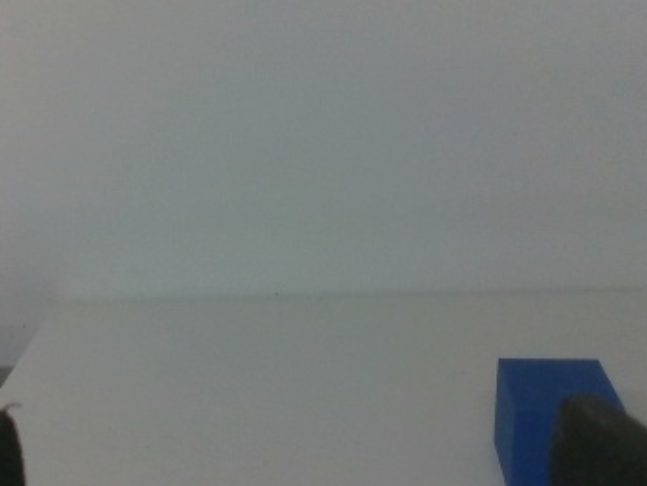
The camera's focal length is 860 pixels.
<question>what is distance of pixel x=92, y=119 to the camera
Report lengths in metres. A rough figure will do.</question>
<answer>The depth is 0.60 m.</answer>
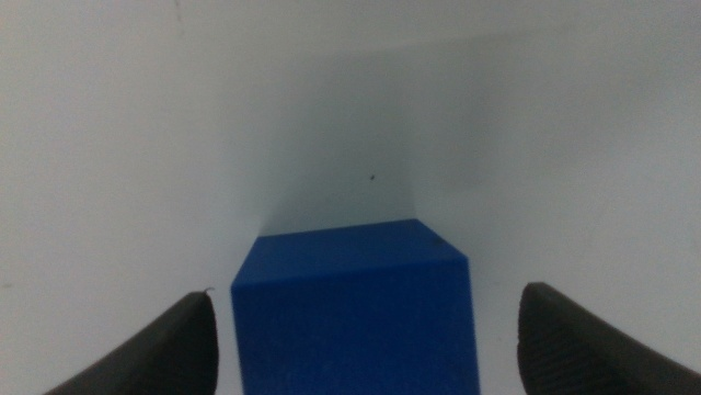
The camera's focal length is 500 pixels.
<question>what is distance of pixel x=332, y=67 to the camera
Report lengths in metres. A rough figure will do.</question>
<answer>The depth is 0.15 m.</answer>
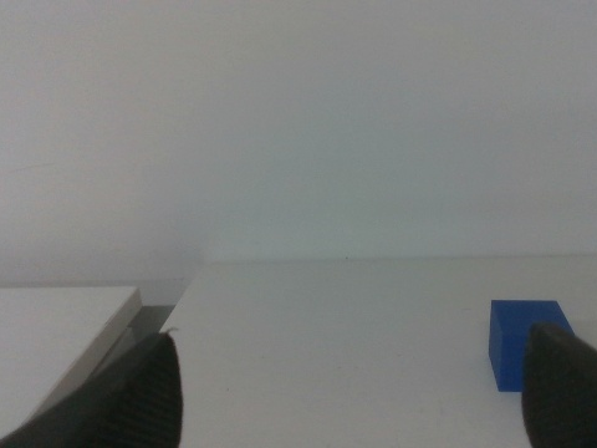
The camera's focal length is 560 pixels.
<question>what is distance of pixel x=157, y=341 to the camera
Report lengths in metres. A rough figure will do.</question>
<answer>The depth is 0.11 m.</answer>
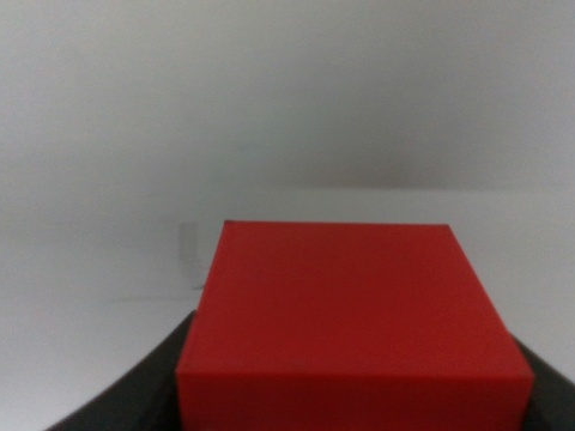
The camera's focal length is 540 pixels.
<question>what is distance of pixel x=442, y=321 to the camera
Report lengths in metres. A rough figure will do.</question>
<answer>The depth is 0.09 m.</answer>
